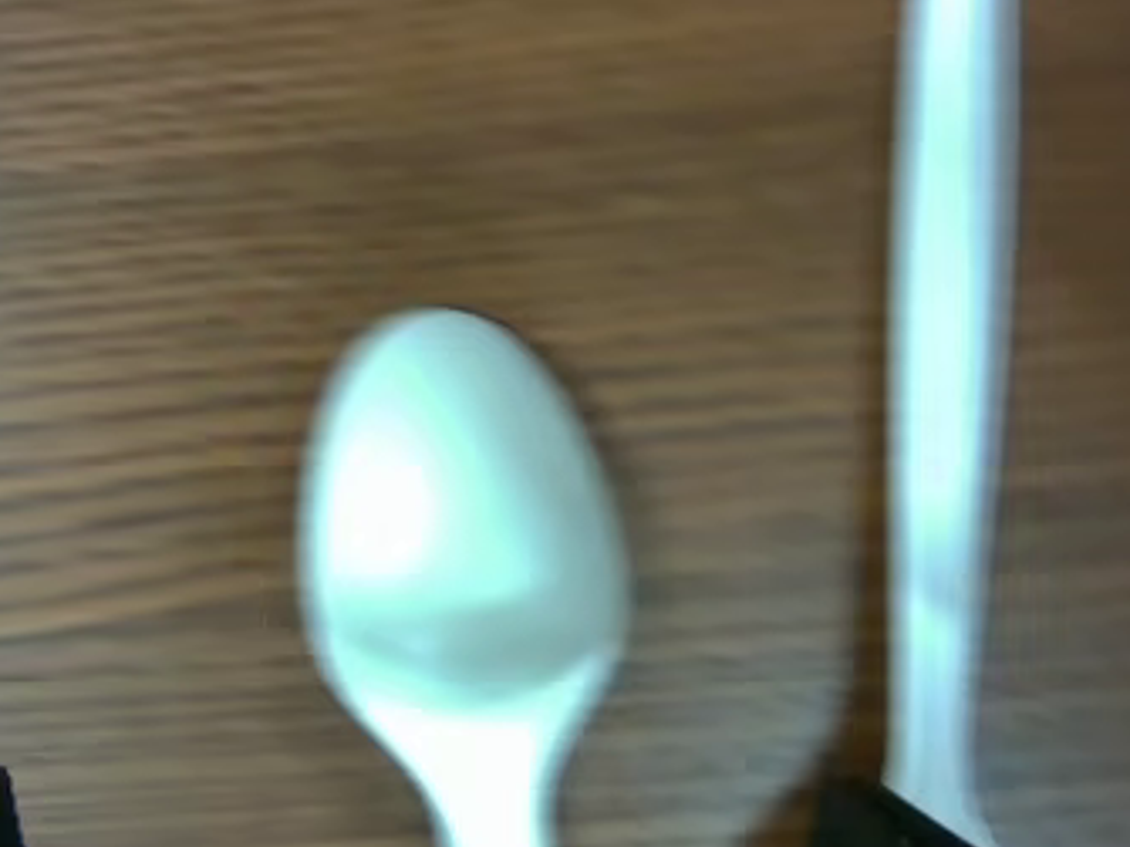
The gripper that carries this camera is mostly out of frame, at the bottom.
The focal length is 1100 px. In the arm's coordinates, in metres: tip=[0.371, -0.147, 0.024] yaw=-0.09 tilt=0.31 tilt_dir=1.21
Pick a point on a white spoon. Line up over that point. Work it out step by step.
White spoon: pixel (463, 544)
Spot straight below the gripper: (388, 687)
Offset right in the picture ~ 0.008 m
Offset up in the picture ~ 0.018 m
Picture right, in the arm's axes = (cos(yaw), sin(yaw)) = (cos(-0.09), sin(-0.09)) = (0.996, -0.090)
Picture up, in the arm's axes = (-sin(yaw), cos(yaw)) = (0.090, 0.996)
Move = offset right * picture right + offset up * picture up = 0.008 * (0.996, -0.090) + 0.018 * (0.090, 0.996) = (0.010, 0.017) m
Target = tip + move = (0.371, -0.147) + (0.010, 0.017) = (0.381, -0.130) m
Distance to move = sqrt(0.010**2 + 0.017**2) = 0.01972 m
Lined up before the move (within 0.02 m)? 0.01972 < 0.02, so yes
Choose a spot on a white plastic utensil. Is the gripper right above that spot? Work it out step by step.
White plastic utensil: pixel (956, 15)
Spot straight below the gripper: (388, 687)
Offset right in the picture ~ 0.063 m
Offset up in the picture ~ 0.077 m
Picture right, in the arm's axes = (cos(yaw), sin(yaw)) = (cos(-0.09), sin(-0.09)) = (0.996, -0.090)
Picture up, in the arm's axes = (-sin(yaw), cos(yaw)) = (0.090, 0.996)
Move = offset right * picture right + offset up * picture up = 0.063 * (0.996, -0.090) + 0.077 * (0.090, 0.996) = (0.070, 0.071) m
Target = tip + move = (0.371, -0.147) + (0.070, 0.071) = (0.441, -0.076) m
Distance to move = sqrt(0.070**2 + 0.071**2) = 0.100 m
Lined up (within 0.02 m)? 0.100 >= 0.02, so no
